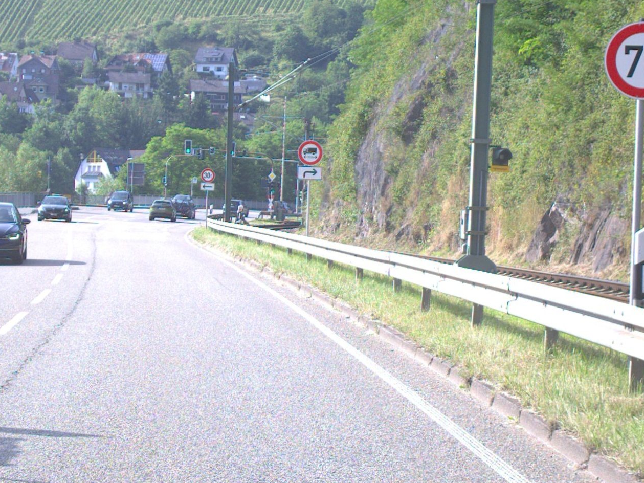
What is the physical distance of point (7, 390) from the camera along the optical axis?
13.8 meters

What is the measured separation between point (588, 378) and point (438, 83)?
5896 centimetres

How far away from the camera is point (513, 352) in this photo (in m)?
14.5

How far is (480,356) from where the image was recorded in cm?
1465

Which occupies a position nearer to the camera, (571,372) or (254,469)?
(254,469)

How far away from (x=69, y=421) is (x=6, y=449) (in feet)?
4.34

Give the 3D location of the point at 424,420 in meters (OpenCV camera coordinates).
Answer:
(0.71, 1.23, 12.19)

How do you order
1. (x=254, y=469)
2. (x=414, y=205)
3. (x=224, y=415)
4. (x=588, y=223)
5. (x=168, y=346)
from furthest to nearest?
(x=414, y=205), (x=588, y=223), (x=168, y=346), (x=224, y=415), (x=254, y=469)

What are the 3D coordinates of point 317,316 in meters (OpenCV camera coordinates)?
(-0.06, 0.97, 22.80)

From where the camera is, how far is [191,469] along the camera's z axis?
9942 mm

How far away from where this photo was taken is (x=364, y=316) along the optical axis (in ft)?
74.4

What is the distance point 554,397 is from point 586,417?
107 cm

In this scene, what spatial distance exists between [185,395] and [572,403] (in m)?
3.61

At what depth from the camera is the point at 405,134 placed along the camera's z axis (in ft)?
243

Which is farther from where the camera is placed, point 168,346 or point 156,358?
point 168,346

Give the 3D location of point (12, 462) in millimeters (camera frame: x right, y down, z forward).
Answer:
(-1801, 1274, 10138)

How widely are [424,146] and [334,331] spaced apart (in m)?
48.5

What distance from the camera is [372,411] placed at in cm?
1281

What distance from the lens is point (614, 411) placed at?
10530mm

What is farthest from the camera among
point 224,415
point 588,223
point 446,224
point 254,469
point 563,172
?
point 446,224

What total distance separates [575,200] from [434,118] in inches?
860

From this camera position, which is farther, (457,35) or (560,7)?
(457,35)

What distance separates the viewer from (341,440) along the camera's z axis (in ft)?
36.6
